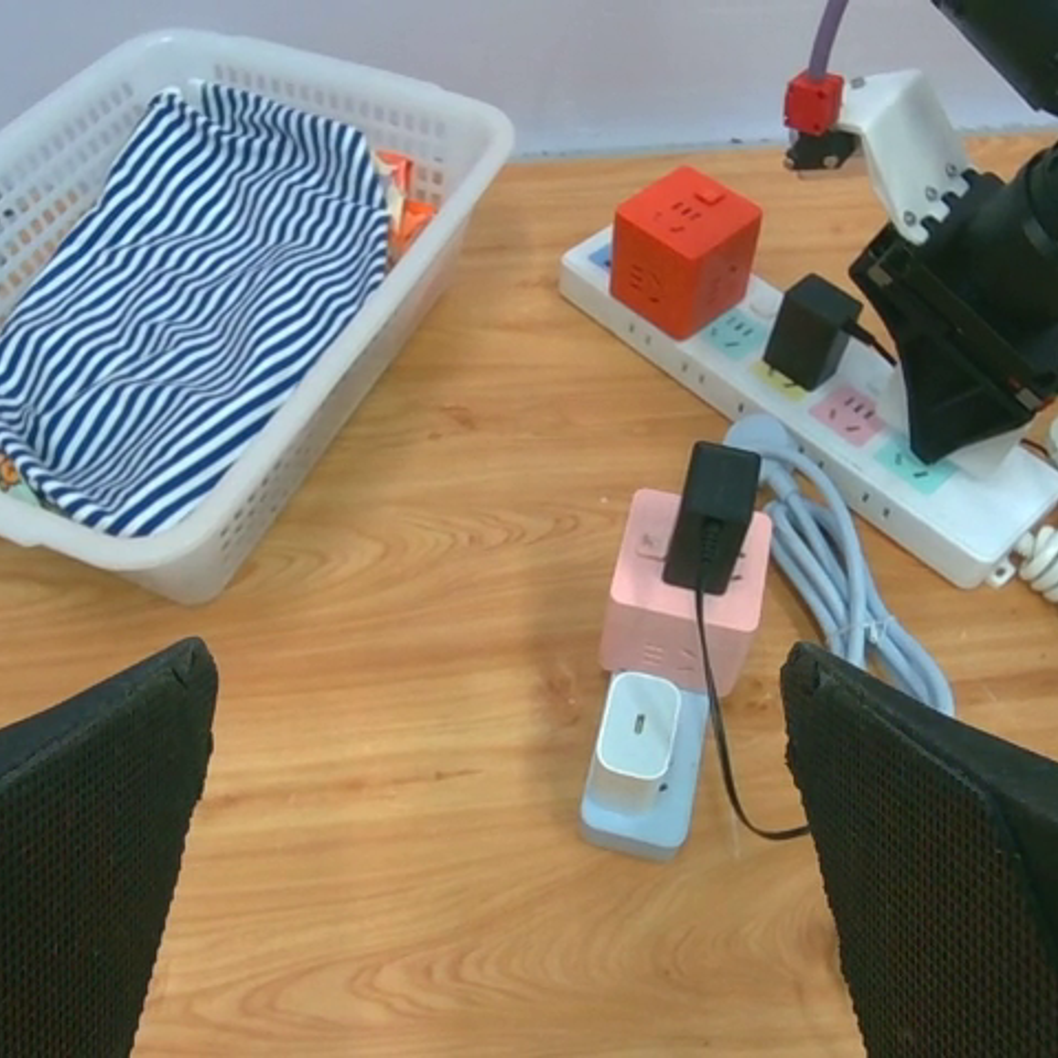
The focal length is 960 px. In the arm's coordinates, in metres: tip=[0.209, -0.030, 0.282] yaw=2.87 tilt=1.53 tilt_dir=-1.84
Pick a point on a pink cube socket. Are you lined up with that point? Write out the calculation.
Pink cube socket: at (653, 644)
Spot straight below the gripper: (505, 1016)
Gap right in the picture ≈ 0.060 m
Gap up in the picture ≈ 0.129 m
Picture right, in the arm's axes = (cos(yaw), sin(yaw)) = (cos(2.87), sin(2.87)) = (-0.963, 0.268)
Picture up, in the arm's axes = (-sin(yaw), cos(yaw)) = (-0.268, -0.963)
Move = gap right · picture right + gap up · picture up = 0.060 · (-0.963, 0.268) + 0.129 · (-0.268, -0.963) = (-0.092, -0.108) m
New position = tip + move = (0.209, -0.030) + (-0.092, -0.108) = (0.117, -0.138) m
Distance to move = √((-0.092)² + (-0.108)²) = 0.142 m
Lined up (within 0.02 m)? 0.142 ≥ 0.02, so no
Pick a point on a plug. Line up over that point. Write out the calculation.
Plug: at (724, 468)
Spot straight below the gripper: (505, 1016)
Gap right in the picture ≈ 0.079 m
Gap up in the picture ≈ 0.158 m
Picture right, in the arm's axes = (cos(yaw), sin(yaw)) = (cos(2.87), sin(2.87)) = (-0.963, 0.268)
Picture up, in the arm's axes = (-sin(yaw), cos(yaw)) = (-0.268, -0.963)
Move = gap right · picture right + gap up · picture up = 0.079 · (-0.963, 0.268) + 0.158 · (-0.268, -0.963) = (-0.118, -0.131) m
New position = tip + move = (0.209, -0.030) + (-0.118, -0.131) = (0.091, -0.161) m
Distance to move = √((-0.118)² + (-0.131)²) = 0.176 m
Lined up already (within 0.02 m)? 0.176 ≥ 0.02, so no
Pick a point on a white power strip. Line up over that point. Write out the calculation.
White power strip: at (957, 508)
Spot straight below the gripper: (505, 1016)
Gap right in the picture ≈ 0.222 m
Gap up in the picture ≈ 0.226 m
Picture right, in the arm's axes = (cos(yaw), sin(yaw)) = (cos(2.87), sin(2.87)) = (-0.963, 0.268)
Picture up, in the arm's axes = (-sin(yaw), cos(yaw)) = (-0.268, -0.963)
Move = gap right · picture right + gap up · picture up = 0.222 · (-0.963, 0.268) + 0.226 · (-0.268, -0.963) = (-0.274, -0.158) m
New position = tip + move = (0.209, -0.030) + (-0.274, -0.158) = (-0.065, -0.188) m
Distance to move = √((-0.274)² + (-0.158)²) = 0.316 m
Lined up already (within 0.02 m)? 0.316 ≥ 0.02, so no
